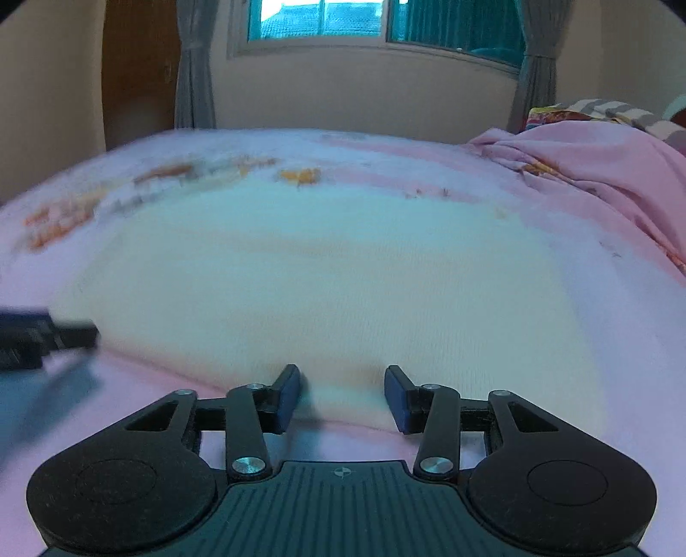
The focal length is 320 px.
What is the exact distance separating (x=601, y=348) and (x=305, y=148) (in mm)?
635

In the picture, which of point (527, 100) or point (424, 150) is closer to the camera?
point (424, 150)

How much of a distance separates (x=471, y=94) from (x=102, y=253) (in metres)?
1.665

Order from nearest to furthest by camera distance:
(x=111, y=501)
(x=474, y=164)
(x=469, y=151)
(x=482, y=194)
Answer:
(x=111, y=501) < (x=482, y=194) < (x=474, y=164) < (x=469, y=151)

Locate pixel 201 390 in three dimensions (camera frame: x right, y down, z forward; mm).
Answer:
(-65, 43, 135)

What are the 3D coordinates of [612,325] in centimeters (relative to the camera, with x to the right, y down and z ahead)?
(21.6, 2.1, 18.5)

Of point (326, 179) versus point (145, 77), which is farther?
point (145, 77)

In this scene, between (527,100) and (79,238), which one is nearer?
(79,238)

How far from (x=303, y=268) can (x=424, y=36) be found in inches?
67.76

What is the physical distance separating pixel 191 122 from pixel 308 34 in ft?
2.707

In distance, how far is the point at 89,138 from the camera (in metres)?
1.634

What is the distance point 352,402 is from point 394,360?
33mm

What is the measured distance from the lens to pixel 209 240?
249mm

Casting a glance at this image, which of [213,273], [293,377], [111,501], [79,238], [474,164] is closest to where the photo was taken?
[111,501]

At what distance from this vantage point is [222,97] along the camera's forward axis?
1.496 metres

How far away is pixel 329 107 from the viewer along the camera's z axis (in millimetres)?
1456

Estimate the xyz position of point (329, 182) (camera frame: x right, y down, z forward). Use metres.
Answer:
(-0.015, -0.154, 0.406)

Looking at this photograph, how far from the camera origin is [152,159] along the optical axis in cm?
62.9

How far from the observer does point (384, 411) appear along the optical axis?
5.22 inches

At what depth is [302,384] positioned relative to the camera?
143 millimetres

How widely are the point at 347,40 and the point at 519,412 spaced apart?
70.74 inches

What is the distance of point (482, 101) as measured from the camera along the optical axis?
49.83 inches

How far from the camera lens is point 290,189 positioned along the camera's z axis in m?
0.363
